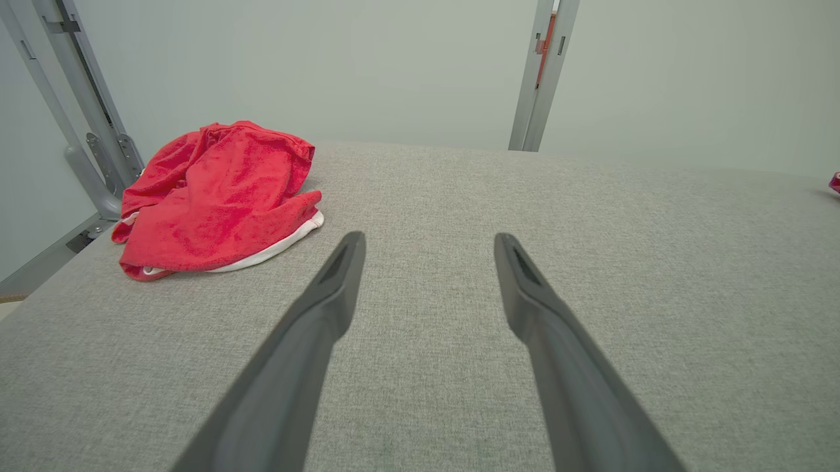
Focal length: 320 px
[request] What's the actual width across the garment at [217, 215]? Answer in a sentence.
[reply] The true width of the garment at [217, 215] is 17.6 cm.
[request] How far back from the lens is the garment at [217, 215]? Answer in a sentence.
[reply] Seen from the camera, the garment at [217, 215] lies at a depth of 25.6 cm.
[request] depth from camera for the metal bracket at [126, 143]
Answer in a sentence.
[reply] In this image, the depth of the metal bracket at [126, 143] is roughly 79.4 cm.
